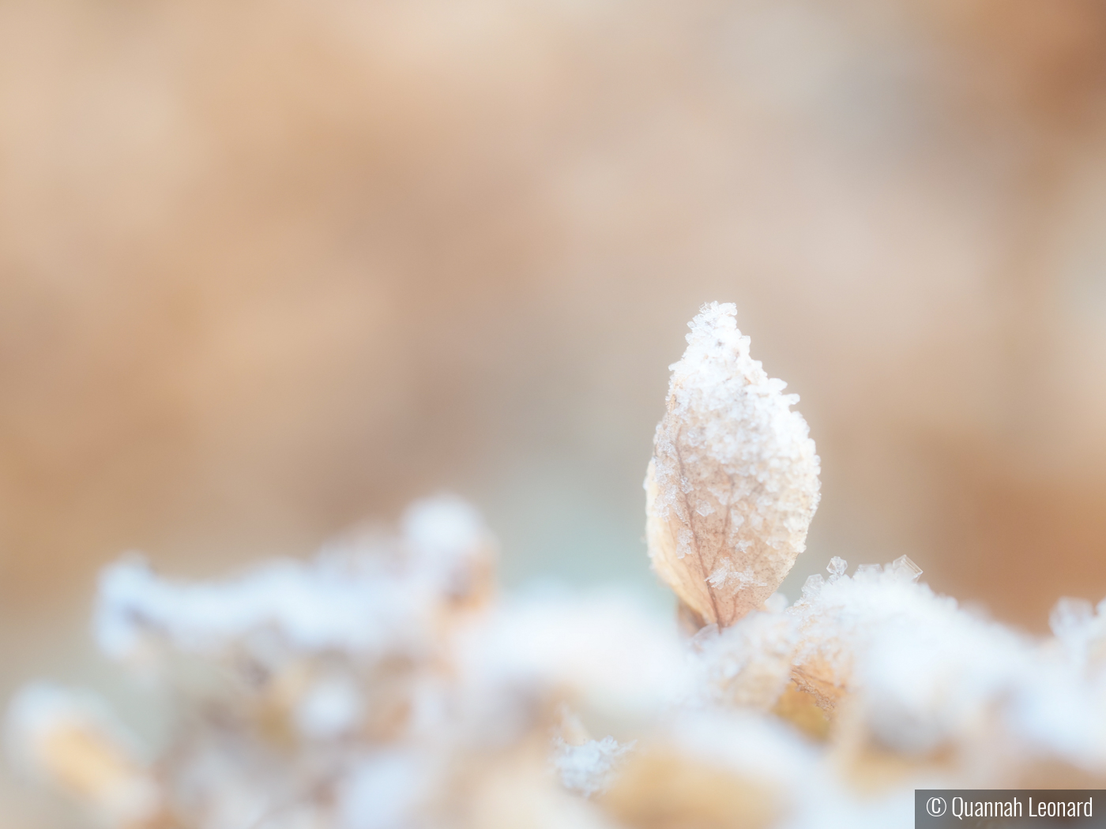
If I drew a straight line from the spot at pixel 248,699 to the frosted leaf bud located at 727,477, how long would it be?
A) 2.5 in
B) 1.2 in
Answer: B
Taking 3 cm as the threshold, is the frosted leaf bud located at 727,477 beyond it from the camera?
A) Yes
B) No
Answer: A
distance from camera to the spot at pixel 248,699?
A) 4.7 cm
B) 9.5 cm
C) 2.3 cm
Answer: A
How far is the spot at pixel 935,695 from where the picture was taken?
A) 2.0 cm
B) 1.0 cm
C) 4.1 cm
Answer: C
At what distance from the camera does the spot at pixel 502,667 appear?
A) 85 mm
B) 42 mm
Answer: B
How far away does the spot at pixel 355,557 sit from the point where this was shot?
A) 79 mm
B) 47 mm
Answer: B
